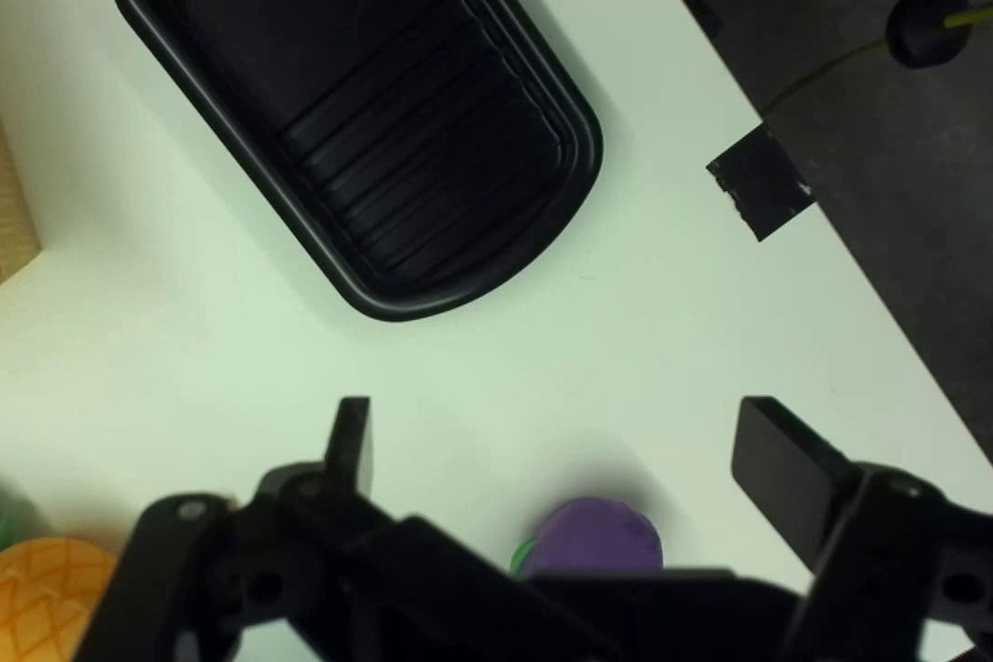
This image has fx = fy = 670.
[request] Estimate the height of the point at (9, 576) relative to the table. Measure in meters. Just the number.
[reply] 0.077
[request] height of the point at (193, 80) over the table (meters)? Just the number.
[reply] 0.017
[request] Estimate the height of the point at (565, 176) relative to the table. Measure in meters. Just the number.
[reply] 0.024
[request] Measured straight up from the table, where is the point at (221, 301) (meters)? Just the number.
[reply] 0.000
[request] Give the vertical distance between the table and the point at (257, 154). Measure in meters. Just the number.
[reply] 0.018
